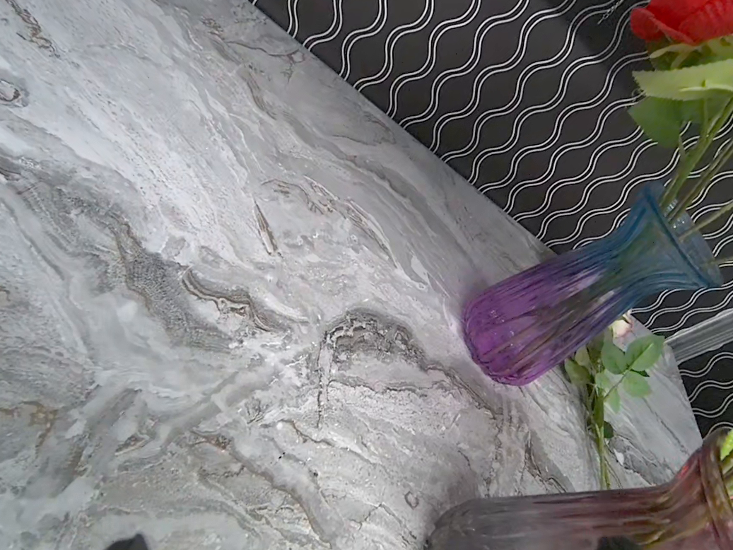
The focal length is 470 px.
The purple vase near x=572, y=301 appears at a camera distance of 44.3 cm.
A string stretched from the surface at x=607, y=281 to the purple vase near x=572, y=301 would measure 3.6 cm.
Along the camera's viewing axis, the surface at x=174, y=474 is 27.6 cm out.
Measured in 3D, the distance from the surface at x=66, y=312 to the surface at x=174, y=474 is 11.2 cm.
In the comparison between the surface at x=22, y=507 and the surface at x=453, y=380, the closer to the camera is the surface at x=22, y=507.
